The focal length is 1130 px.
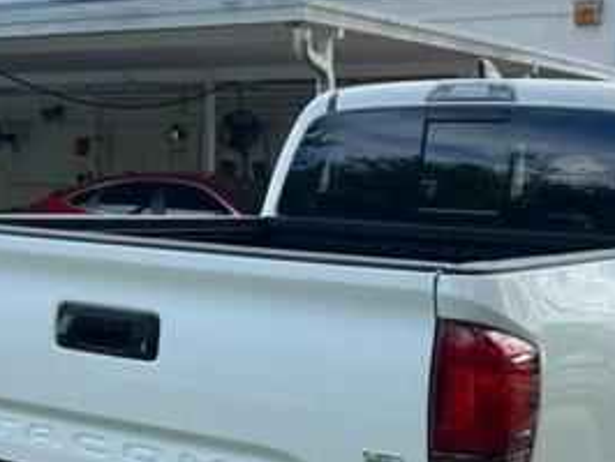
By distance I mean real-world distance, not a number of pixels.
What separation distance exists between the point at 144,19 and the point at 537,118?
22.3 ft

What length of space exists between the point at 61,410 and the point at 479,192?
199 cm

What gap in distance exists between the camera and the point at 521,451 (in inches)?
95.2

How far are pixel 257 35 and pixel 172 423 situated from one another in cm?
824

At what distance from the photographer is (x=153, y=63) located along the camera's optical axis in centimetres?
1521

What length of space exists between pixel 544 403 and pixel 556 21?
14.0 metres

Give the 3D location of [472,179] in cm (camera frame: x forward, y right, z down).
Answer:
(439, 64, -20)

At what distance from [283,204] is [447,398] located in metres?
2.54

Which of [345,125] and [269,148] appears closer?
[345,125]

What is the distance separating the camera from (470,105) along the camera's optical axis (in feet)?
14.4

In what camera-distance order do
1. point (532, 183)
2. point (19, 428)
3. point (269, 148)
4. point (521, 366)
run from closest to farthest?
point (521, 366), point (19, 428), point (532, 183), point (269, 148)

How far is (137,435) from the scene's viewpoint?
2.90 metres

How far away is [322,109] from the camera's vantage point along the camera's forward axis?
488cm

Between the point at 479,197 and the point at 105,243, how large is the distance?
185 cm

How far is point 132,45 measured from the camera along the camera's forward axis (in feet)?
38.9

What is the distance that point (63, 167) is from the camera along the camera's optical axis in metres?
22.1

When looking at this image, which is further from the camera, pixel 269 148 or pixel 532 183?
pixel 269 148

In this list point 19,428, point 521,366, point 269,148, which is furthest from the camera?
point 269,148

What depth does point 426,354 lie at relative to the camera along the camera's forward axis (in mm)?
2416

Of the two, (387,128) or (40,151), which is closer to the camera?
(387,128)

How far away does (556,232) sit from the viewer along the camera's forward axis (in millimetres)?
4220

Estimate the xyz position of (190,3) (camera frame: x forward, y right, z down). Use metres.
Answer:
(10.20, -1.02, -1.98)

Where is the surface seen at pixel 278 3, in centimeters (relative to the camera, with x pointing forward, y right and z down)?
(926, -23, -180)
